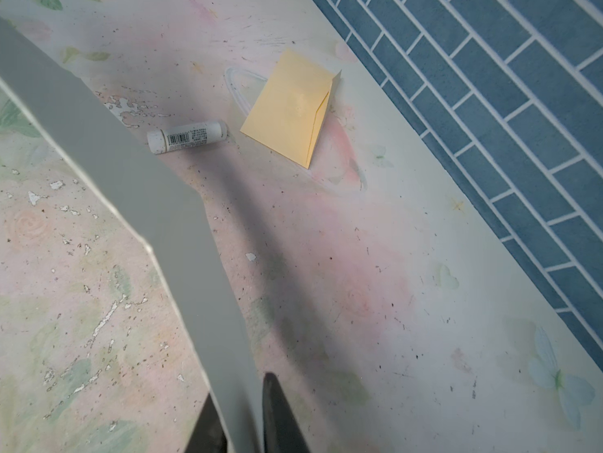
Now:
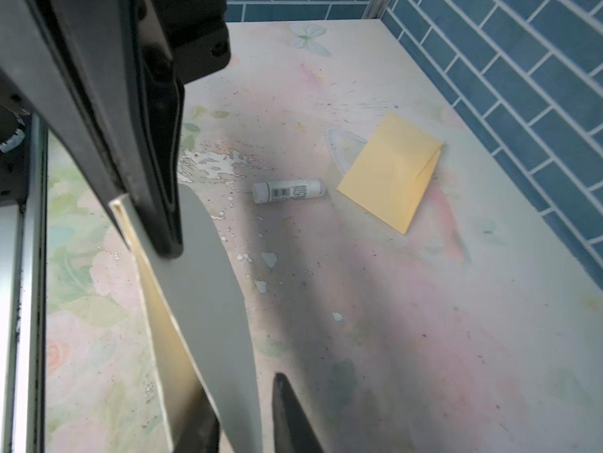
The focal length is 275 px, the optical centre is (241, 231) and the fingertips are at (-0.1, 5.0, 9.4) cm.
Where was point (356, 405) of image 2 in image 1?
[275, 334]
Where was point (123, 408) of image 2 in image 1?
[18, 404]
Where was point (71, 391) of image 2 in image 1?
out of view
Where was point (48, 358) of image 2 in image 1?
out of view
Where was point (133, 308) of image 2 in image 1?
[14, 293]
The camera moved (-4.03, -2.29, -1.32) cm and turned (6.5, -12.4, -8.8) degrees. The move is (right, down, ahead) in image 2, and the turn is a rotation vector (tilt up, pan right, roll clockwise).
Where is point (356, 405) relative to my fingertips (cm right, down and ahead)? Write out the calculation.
Match in image 1: (275, 334)
Lens distortion: small
Without the rotation = (275, 334) rotated by (-6.5, 12.4, 8.8) degrees = (321, 387)
Disparity in x = 321 − 356 = -35 px
Pixels from centre = 321 − 241 = 80 px
Depth = (focal length × move right − pixels from centre × move ahead) / disparity = (275 × (-4.03) − 80 × (-1.32)) / (-35) = (-1108.25 − (-105.6)) / (-35) = -1002.65 / (-35) = 28.6 cm
Right of the camera ≈ 11.9 cm
Down from the camera ≈ 16.9 cm
Offset = (right, down, depth) − fingertips = (11.9, 16.9, 28.6) − (-0.1, 5.0, 9.4) = (12.0, 11.9, 19.2) cm
Is that point where the fingertips would close? no
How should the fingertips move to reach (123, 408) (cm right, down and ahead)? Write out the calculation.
Match in image 1: (18, 404)
Lens distortion: small
Without the rotation = (18, 404) rotated by (-6.5, 12.4, 8.8) degrees = (69, 391)
Disparity in x = 69 − 123 = -54 px
Pixels from centre = 69 − 241 = -172 px
Depth = (focal length × move right − pixels from centre × move ahead) / disparity = (275 × (-4.03) − (-172) × (-1.32)) / (-54) = (-1108.25 − 227.04) / (-54) = -1335.29 / (-54) = 24.7 cm
Right of the camera ≈ -10.7 cm
Down from the camera ≈ 14.8 cm
Offset = (right, down, depth) − fingertips = (-10.7, 14.8, 24.7) − (-0.1, 5.0, 9.4) = (-10.6, 9.8, 15.3) cm
Is that point where the fingertips would close? no
